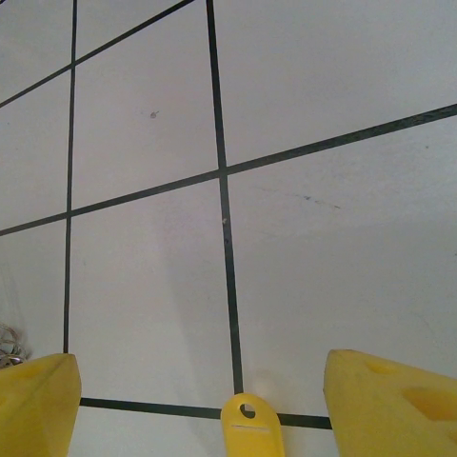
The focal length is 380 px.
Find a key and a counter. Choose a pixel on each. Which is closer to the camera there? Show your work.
Key: pixel (250, 427), depth: about 13.2 cm
Counter: pixel (146, 114), depth: about 19.8 cm
Depths: 13.2 < 19.8
Answer: key
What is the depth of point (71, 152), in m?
0.225
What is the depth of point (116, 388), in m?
0.177
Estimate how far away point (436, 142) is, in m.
0.125
